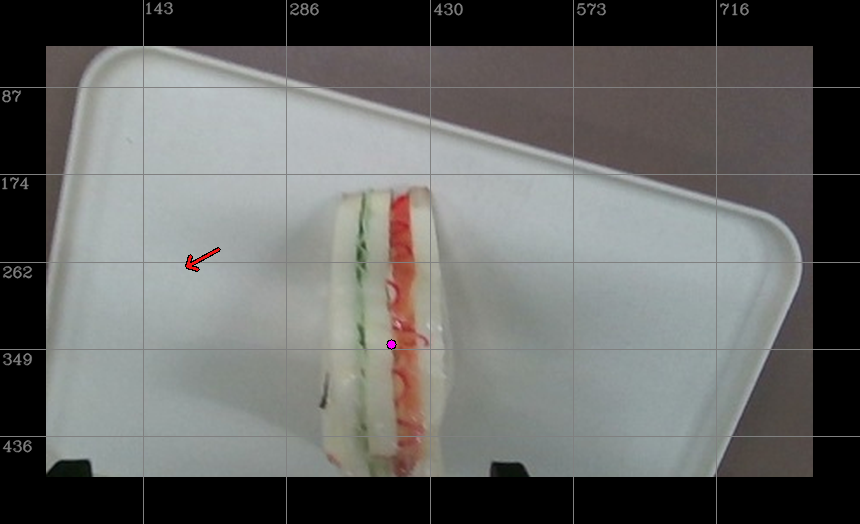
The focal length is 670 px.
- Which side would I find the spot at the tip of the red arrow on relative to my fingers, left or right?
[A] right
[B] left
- [B] left
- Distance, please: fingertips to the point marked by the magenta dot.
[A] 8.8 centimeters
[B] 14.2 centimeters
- [B] 14.2 centimeters
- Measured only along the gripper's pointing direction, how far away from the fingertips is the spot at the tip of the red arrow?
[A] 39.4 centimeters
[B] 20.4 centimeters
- [B] 20.4 centimeters
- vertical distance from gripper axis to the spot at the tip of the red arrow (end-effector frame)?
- Up 1.3 centimeters
